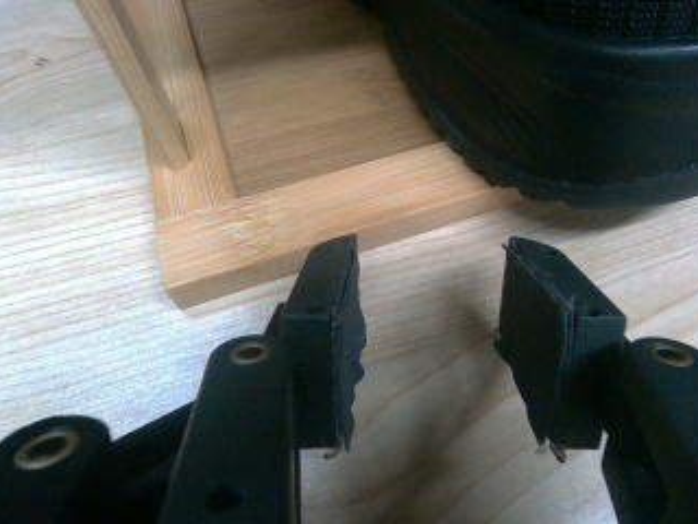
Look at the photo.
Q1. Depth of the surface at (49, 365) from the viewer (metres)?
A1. It's about 0.112 m away.

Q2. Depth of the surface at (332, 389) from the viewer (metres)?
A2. It's about 0.072 m away.

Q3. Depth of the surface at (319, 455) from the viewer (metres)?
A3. It's about 0.098 m away.

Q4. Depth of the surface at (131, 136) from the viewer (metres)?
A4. It's about 0.149 m away.

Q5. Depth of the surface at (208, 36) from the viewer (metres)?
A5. It's about 0.167 m away.

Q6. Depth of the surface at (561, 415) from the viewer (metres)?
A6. It's about 0.070 m away.

